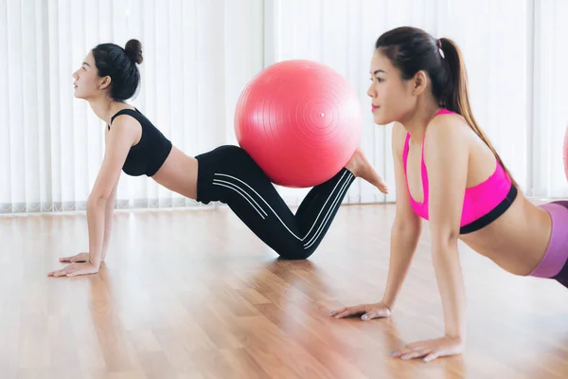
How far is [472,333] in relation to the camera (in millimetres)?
2057

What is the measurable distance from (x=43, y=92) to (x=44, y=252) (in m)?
1.51

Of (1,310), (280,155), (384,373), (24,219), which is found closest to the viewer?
(384,373)

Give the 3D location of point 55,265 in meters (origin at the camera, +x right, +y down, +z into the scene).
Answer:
(-0.93, 0.31, 3.04)

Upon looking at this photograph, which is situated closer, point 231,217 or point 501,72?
point 231,217

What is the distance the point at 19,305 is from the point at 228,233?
5.16 feet

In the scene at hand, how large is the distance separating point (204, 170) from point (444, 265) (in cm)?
140

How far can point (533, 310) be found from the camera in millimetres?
2316

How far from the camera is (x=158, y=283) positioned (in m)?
2.70

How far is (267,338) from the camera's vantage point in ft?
6.60

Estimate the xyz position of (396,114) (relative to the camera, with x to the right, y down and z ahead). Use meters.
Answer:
(0.29, -0.19, 1.94)

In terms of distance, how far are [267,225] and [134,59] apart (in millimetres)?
849

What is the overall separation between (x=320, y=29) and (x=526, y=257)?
319cm

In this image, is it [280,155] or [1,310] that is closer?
[1,310]

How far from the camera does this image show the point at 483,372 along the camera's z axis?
173 cm

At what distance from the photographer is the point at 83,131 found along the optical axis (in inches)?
180

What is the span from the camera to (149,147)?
9.59ft

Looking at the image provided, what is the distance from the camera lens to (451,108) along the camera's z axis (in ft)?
6.25

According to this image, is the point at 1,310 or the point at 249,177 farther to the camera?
the point at 249,177

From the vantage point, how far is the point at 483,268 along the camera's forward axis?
2953mm

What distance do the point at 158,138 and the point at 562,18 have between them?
3.48m

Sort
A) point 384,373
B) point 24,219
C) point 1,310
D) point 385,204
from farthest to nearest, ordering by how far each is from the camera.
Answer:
point 385,204
point 24,219
point 1,310
point 384,373

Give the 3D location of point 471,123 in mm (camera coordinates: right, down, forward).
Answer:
(470, -164, 1873)
